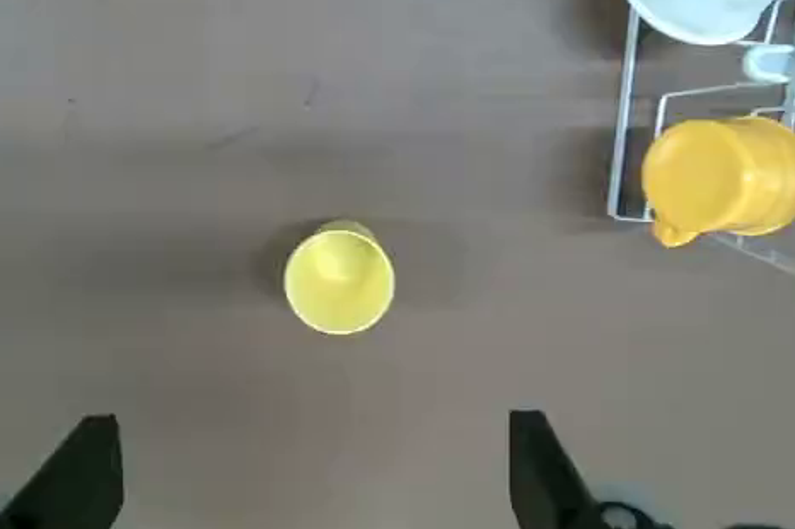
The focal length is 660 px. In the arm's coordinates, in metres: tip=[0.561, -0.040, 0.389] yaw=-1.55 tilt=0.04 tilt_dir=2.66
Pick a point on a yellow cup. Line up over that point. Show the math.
Yellow cup: at (340, 277)
Spot straight below the gripper: (357, 179)
Error right in the image ≈ -0.011 m
Error up in the image ≈ -0.063 m
Image right, in the arm's axes = (cos(yaw), sin(yaw)) = (cos(-1.55), sin(-1.55)) = (0.021, -1.000)
Image up, in the arm's axes = (-sin(yaw), cos(yaw)) = (1.000, 0.021)
Move = error right × image right + error up × image up = -0.011 × (0.021, -1.000) + (-0.063) × (1.000, 0.021) = (-0.063, 0.010) m
Target = tip + move = (0.561, -0.040) + (-0.063, 0.010) = (0.498, -0.030) m
Length of the move = √((-0.063)² + 0.010²) = 0.064 m
Lined up before the move (within 0.02 m)? 0.064 ≥ 0.02, so no
